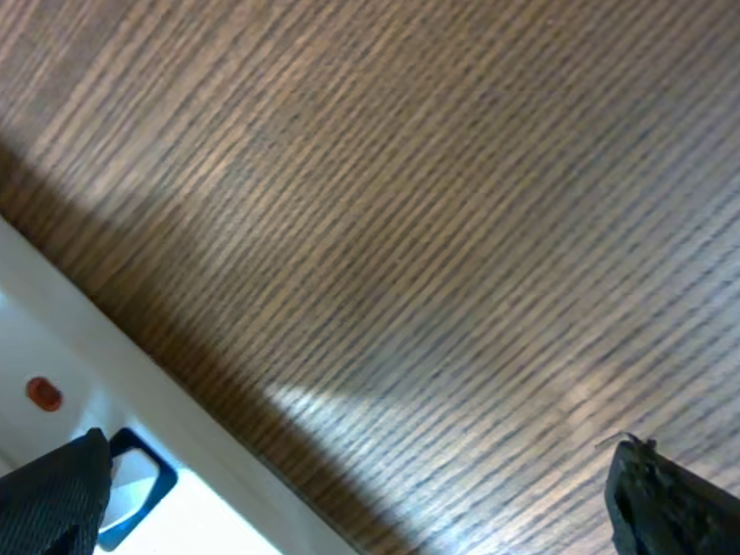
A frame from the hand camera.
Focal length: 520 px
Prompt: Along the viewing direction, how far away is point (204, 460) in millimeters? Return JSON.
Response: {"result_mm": 107}

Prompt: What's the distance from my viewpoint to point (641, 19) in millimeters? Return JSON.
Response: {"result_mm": 91}

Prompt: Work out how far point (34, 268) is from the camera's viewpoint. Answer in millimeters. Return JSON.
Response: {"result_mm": 110}

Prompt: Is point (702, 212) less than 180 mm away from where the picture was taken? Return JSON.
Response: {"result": true}

